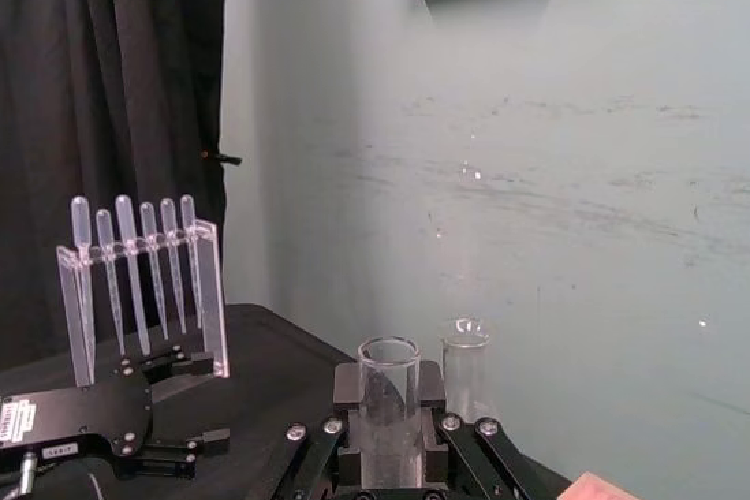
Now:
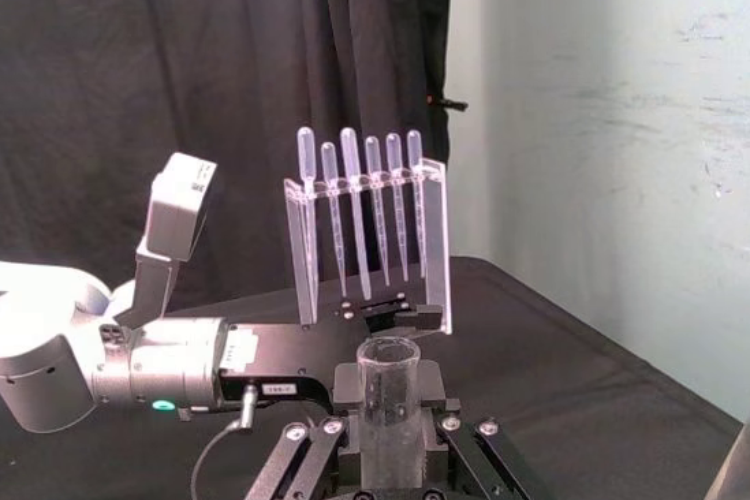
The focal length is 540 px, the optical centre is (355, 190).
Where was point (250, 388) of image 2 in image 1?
[29, 455]
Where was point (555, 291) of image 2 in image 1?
[326, 326]
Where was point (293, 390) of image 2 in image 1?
[74, 449]
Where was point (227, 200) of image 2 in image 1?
out of view
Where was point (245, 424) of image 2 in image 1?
[25, 490]
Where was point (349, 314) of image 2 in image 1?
[128, 371]
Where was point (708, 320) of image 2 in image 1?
[439, 336]
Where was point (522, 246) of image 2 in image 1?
[297, 288]
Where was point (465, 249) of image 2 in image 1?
[246, 294]
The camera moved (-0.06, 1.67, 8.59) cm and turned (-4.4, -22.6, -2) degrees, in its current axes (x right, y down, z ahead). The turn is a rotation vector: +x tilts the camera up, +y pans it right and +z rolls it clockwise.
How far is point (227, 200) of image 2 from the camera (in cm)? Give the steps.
Same point in image 1: out of view, so can't triangulate
Estimated depth ≈ 121.2 cm
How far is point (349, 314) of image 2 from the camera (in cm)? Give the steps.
Same point in image 1: (128, 371)
Lens distortion: small
Without the rotation = (128, 371) rotated by (4.4, 22.6, 2) degrees = (351, 310)
Disparity in y = 310 − 314 = -4 px, too small to triangulate
Estimated depth ≈ 37.5 cm
